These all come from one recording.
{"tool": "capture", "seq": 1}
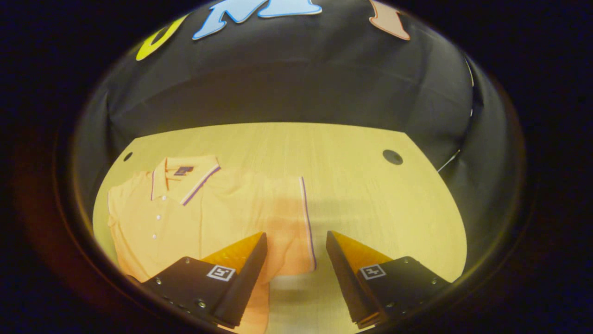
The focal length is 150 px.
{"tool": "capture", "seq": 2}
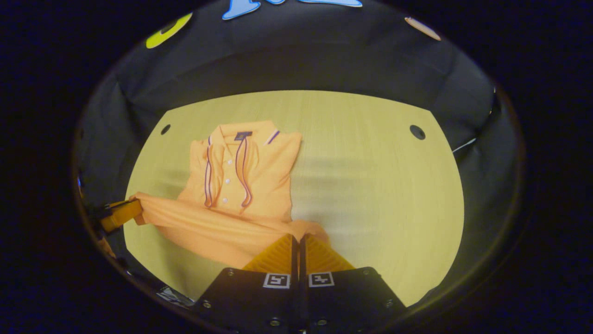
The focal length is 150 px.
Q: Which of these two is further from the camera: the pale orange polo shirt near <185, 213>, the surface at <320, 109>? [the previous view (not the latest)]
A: surface at <320, 109>
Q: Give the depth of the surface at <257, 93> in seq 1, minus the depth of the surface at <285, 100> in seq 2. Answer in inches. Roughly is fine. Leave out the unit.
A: -2
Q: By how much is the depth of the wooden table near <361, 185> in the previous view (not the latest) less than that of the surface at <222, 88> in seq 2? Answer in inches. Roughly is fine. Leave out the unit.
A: 7
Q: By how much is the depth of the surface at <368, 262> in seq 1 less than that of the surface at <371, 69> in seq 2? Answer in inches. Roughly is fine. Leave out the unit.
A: 9
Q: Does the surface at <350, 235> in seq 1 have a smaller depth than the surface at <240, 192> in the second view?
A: yes
